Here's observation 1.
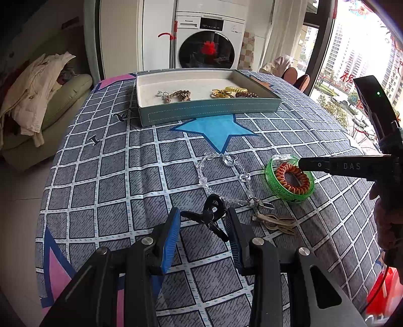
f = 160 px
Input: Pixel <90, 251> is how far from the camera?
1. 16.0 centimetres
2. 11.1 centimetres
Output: 2
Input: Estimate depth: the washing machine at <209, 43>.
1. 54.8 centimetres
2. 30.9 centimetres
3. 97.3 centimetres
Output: 3
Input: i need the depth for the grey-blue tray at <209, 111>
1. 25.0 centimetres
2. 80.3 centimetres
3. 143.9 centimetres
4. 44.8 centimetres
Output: 1
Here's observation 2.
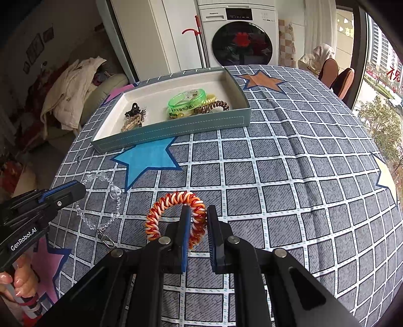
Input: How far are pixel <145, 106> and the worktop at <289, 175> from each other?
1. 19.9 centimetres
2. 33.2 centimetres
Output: 2
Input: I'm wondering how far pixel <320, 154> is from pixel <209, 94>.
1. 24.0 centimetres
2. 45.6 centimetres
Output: 1
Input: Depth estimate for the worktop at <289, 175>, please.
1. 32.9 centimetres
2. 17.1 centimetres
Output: 2
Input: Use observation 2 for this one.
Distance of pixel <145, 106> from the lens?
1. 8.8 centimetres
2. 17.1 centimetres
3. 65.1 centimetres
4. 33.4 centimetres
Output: 4
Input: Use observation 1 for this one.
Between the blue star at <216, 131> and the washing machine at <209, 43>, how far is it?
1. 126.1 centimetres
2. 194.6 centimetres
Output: 1
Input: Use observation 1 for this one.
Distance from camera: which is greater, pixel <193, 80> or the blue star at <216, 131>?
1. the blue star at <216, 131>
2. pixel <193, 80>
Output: 2
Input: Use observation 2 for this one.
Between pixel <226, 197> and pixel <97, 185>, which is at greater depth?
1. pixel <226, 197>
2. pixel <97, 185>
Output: 2
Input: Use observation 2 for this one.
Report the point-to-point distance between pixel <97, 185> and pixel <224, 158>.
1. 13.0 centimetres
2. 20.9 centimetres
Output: 2
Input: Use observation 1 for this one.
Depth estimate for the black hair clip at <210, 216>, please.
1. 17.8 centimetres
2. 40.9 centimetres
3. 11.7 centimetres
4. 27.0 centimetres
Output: 3
